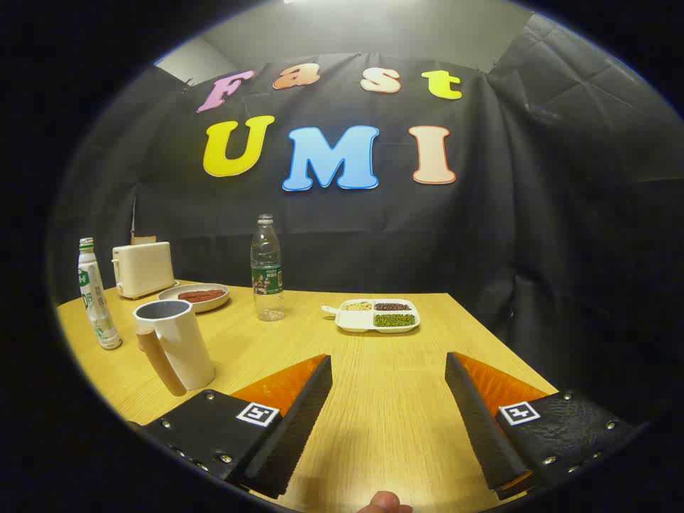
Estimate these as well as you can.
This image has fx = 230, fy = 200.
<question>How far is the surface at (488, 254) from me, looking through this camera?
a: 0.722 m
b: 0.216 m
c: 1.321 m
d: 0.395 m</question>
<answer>a: 0.722 m</answer>
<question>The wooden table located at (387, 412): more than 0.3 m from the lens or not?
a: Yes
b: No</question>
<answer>b: No</answer>
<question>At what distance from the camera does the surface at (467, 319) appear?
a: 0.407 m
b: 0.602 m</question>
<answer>a: 0.407 m</answer>
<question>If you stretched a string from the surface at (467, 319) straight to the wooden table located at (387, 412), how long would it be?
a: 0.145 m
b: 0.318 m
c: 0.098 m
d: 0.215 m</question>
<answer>b: 0.318 m</answer>
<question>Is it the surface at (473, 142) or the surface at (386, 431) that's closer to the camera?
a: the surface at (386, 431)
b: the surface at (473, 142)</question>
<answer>a: the surface at (386, 431)</answer>
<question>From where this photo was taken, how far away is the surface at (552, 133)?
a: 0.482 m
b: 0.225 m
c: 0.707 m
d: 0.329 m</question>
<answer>a: 0.482 m</answer>
